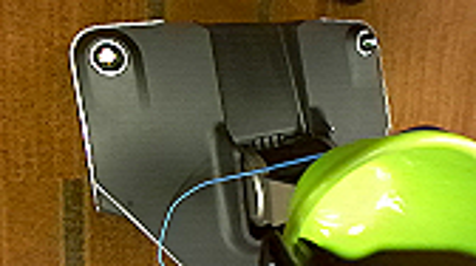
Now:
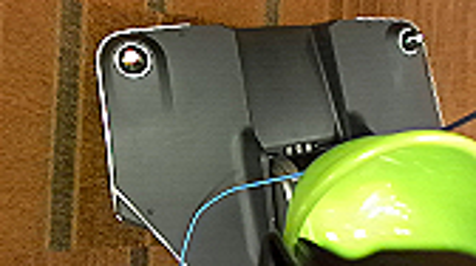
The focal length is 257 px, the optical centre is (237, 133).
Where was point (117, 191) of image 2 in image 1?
[97, 185]
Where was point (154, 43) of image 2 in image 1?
[129, 41]
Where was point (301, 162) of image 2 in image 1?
[270, 157]
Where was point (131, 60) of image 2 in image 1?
[107, 58]
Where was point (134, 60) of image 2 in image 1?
[110, 58]
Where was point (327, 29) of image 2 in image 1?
[295, 29]
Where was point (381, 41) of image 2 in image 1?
[341, 42]
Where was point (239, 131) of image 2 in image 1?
[213, 127]
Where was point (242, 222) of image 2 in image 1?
[215, 209]
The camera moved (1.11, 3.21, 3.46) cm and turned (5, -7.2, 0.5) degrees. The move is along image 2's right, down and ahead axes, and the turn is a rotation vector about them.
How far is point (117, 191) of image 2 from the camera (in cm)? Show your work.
Same point in image 1: (97, 185)
Lens distortion: small
Without the rotation = (97, 185) rotated by (-5, 7.2, -0.5) degrees = (134, 206)
Disparity in x = 134 - 117 = 17 px
Pixels from centre = 134 - 237 = -103 px
Depth = (focal length * move right - pixels from centre * move ahead) / disparity = (257 * 1.11 - (-103) * 3.46) / 17 = (285.27 - (-356.38)) / 17 = 641.65 / 17 = 37.7 cm
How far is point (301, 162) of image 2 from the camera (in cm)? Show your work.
Same point in image 1: (270, 157)
Lens distortion: small
Without the rotation = (270, 157) rotated by (-5, 7.2, -0.5) degrees = (305, 180)
Disparity in y = 180 - 162 = 18 px
Pixels from centre = 180 - 133 = 47 px
Depth = (focal length * move down - pixels from centre * move ahead) / disparity = (257 * 3.21 - 47 * 3.46) / 18 = (824.97 - 162.62) / 18 = 662.35 / 18 = 36.8 cm
